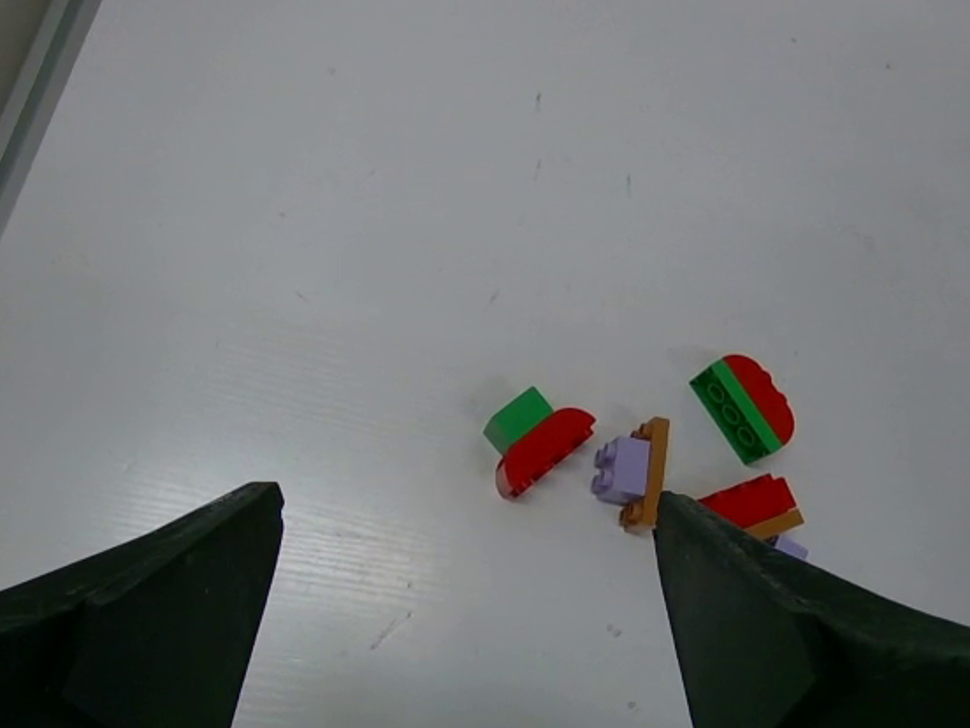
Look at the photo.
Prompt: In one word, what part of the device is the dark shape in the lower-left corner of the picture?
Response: Finger

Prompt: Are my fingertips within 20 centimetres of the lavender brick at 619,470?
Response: nope

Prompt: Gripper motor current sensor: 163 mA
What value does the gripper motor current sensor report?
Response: 163 mA

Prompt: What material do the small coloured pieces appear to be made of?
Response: They appear to be made of plastic.

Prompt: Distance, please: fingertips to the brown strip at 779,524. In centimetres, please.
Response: about 29.6 centimetres

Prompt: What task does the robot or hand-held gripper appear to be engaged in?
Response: It appears to be handling or sorting small pieces on a flat surface.

